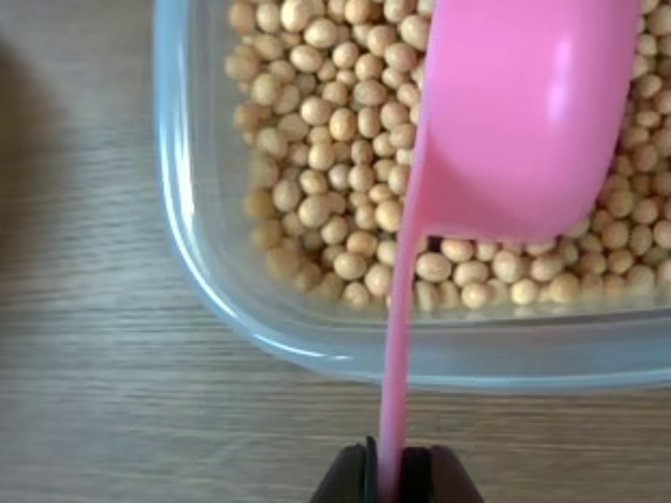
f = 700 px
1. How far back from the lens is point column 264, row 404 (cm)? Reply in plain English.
The z-distance from the camera to point column 264, row 404 is 21.2 cm.
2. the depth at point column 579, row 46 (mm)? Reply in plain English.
The distance between the lens and point column 579, row 46 is 112 mm.
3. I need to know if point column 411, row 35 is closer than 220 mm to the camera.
Yes.
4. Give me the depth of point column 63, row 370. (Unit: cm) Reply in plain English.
In camera coordinates, point column 63, row 370 has a depth of 23.4 cm.
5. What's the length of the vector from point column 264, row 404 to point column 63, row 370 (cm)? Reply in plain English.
Taking depth into account, point column 264, row 404 and point column 63, row 370 are 7.0 cm apart.
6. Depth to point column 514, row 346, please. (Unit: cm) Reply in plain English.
The distance from the camera to point column 514, row 346 is 12.6 cm.
